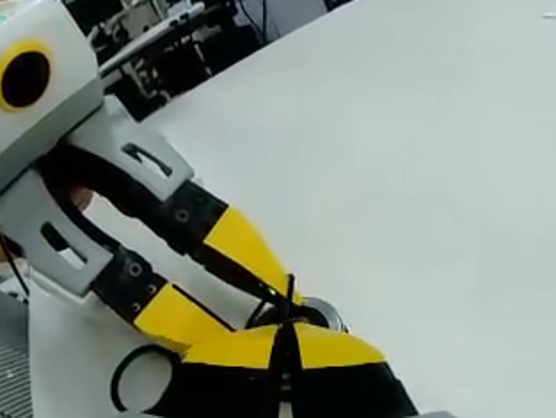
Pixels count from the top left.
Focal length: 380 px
- the spot at pixel x=233, y=70 depth: 59.7 cm
- real distance the spot at pixel x=144, y=150 to the spot at pixel x=540, y=162: 20.5 cm
- the spot at pixel x=471, y=47 vs the spot at pixel x=144, y=150 depth delta: 15.2 cm
- camera range gap the spot at pixel x=462, y=225 over the spot at pixel x=293, y=340: 6.6 cm
- lens-to-spot at pixel x=299, y=228 distance: 22.0 cm
- est. distance the spot at pixel x=299, y=228 to the spot at pixel x=471, y=47: 26.1 cm
- estimated depth of the spot at pixel x=540, y=162: 17.0 cm
